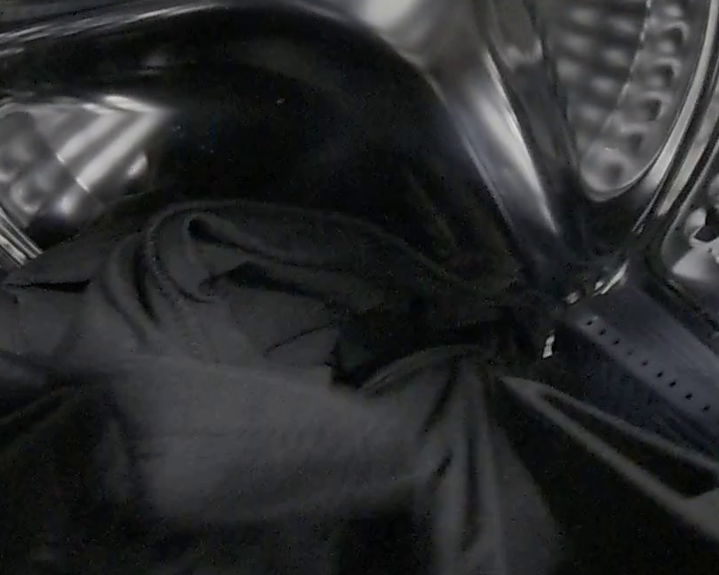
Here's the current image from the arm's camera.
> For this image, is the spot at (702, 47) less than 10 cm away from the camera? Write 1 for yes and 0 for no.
0
